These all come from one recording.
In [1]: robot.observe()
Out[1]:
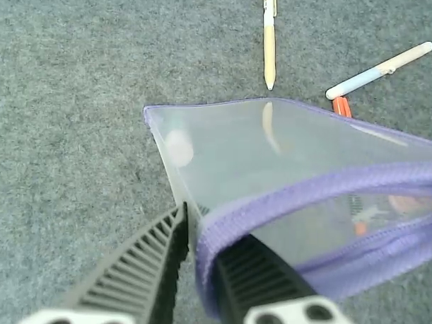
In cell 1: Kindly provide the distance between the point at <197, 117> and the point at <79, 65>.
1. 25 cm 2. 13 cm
2
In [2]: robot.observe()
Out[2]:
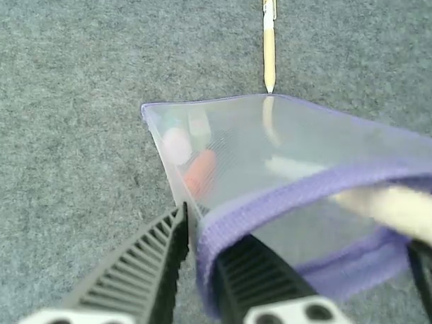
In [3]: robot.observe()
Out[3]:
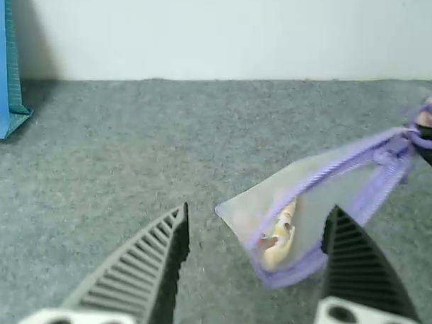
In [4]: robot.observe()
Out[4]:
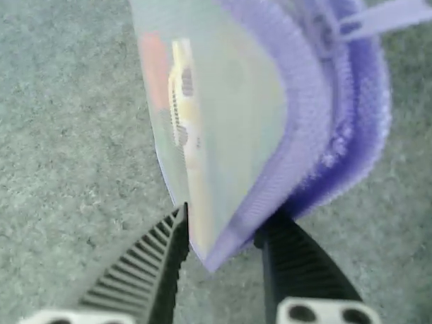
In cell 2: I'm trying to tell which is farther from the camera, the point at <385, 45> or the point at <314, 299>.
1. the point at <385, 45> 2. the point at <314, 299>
1
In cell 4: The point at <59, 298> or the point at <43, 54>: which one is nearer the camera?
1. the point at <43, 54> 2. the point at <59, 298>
2
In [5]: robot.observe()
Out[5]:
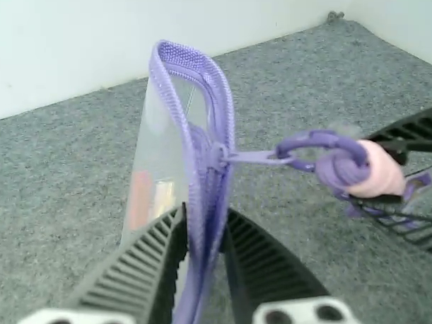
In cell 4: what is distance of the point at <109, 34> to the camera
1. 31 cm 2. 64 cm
1
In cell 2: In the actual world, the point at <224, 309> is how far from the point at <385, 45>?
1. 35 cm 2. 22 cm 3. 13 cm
1
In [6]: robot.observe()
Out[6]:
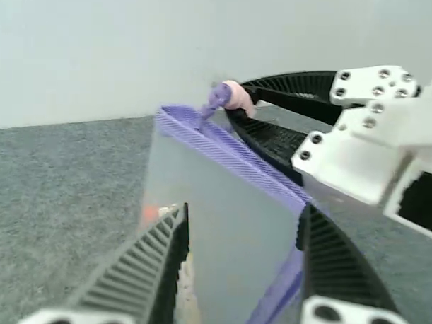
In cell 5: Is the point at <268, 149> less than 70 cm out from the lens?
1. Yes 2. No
1
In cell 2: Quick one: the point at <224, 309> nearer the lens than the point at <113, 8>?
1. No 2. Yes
2
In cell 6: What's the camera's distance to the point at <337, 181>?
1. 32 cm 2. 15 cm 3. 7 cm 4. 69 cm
2
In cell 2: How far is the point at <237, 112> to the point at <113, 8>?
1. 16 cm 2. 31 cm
1
